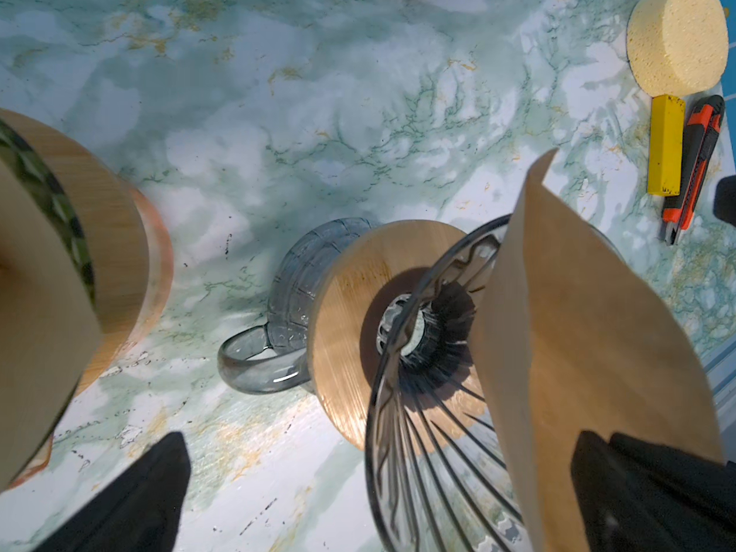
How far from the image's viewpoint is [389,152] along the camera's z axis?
0.28 meters

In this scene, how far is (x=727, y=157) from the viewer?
427 mm

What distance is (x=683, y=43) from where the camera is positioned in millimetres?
332

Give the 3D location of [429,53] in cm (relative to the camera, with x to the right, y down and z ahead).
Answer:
(4.7, -15.8, 27.9)

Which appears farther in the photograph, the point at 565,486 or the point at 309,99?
the point at 309,99

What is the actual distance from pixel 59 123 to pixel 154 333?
0.12m

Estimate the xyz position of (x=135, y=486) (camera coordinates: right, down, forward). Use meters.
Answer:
(-0.042, 0.035, 0.078)

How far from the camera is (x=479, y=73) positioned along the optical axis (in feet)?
0.97

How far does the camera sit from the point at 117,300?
14.2cm

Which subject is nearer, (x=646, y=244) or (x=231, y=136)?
(x=231, y=136)

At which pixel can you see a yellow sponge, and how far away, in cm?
[677,33], 32.8 cm

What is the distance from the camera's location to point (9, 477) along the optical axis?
0.08 meters

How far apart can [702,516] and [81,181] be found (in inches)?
7.14

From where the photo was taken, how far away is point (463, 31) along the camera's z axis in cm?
28.7

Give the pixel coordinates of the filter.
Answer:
[583, 355]

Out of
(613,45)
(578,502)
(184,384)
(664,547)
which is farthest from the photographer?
(613,45)

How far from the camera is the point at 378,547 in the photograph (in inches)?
12.24

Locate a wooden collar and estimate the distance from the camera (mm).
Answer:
[351, 326], 166 mm

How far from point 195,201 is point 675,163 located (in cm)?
43.4

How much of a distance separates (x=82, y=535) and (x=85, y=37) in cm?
23.7
